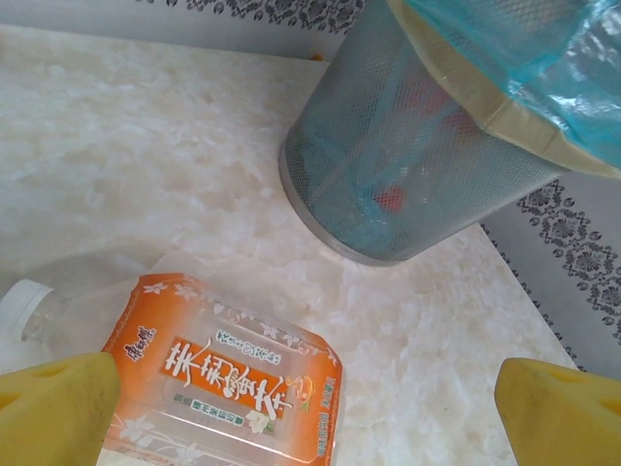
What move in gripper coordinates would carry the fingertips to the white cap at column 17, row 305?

left 6.0 inches / down 1.9 inches / forward 3.6 inches

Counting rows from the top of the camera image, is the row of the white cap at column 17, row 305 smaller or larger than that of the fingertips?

smaller

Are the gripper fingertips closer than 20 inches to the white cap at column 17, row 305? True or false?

true

